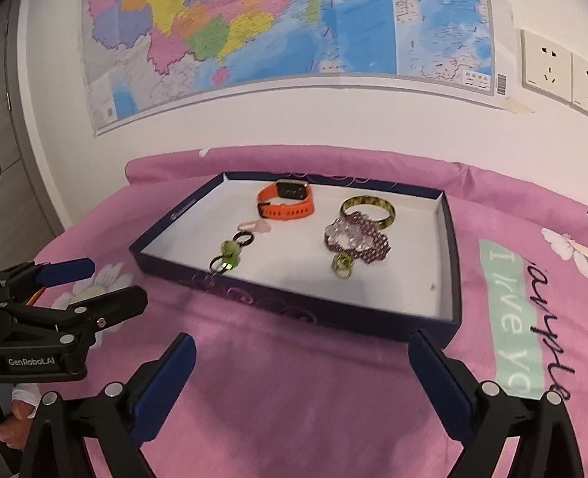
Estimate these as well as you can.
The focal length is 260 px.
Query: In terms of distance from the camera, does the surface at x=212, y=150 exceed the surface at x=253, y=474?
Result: Yes
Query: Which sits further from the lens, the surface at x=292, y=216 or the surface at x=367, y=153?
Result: The surface at x=367, y=153
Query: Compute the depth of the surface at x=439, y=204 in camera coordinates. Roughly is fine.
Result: 10 inches
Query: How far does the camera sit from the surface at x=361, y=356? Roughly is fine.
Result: 6 inches
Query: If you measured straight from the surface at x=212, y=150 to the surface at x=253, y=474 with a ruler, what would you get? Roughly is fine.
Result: 18 inches
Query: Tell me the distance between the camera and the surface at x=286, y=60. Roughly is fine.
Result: 13 inches
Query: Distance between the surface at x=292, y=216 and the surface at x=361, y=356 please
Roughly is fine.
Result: 7 inches
